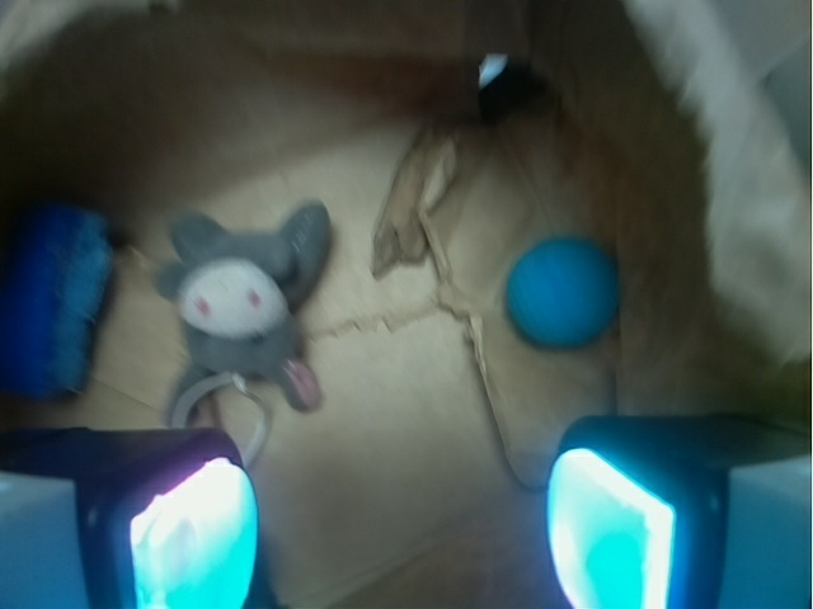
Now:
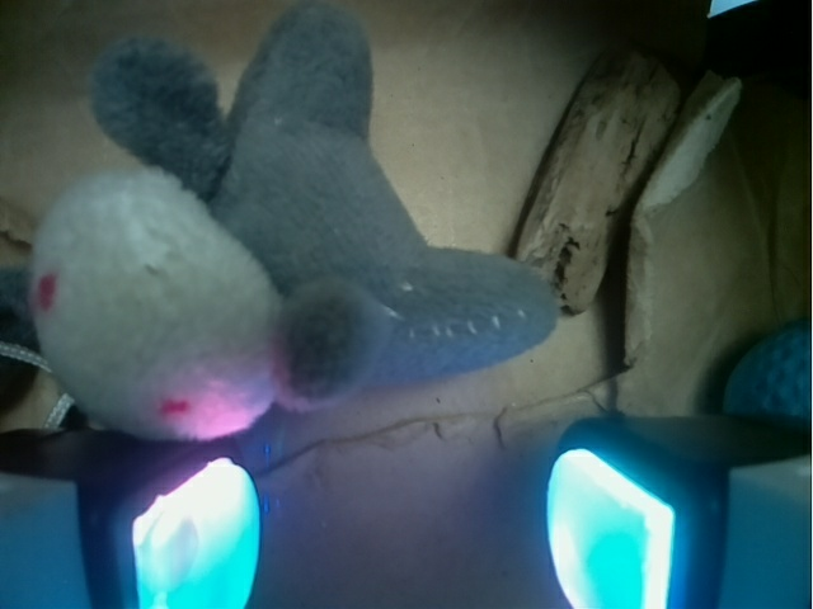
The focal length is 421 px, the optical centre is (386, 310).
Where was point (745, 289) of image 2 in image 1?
[525, 233]
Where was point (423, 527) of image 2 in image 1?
[356, 370]
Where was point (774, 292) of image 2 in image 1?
[548, 230]
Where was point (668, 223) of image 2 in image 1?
[463, 208]
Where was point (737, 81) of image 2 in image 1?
[450, 141]
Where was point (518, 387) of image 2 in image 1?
[394, 302]
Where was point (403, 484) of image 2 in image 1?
[343, 352]
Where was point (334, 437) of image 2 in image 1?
[310, 334]
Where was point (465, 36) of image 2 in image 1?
[344, 141]
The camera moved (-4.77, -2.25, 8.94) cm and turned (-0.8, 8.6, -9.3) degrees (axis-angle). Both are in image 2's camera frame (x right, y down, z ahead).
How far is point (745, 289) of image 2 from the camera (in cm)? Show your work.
Same point in image 1: (525, 233)
Lens distortion: too large to triangulate
Estimated depth ≈ 9.2 cm
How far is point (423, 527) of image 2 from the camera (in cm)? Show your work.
Same point in image 1: (356, 370)
Lens distortion: small
Corrected for the turn = (356, 370) rotated by (0.8, -8.6, 9.3) degrees = (283, 354)
Parallax in y = 354 - 527 = -173 px
Pixels from centre = 354 - 310 = 44 px
Depth = (focal length × move down - pixels from centre × move ahead) / parallax = (421 × (-2.25) - 44 × 8.94) / (-173) = (-947.25 - 393.36) / (-173) = -1340.61 / (-173) = 7.7 cm
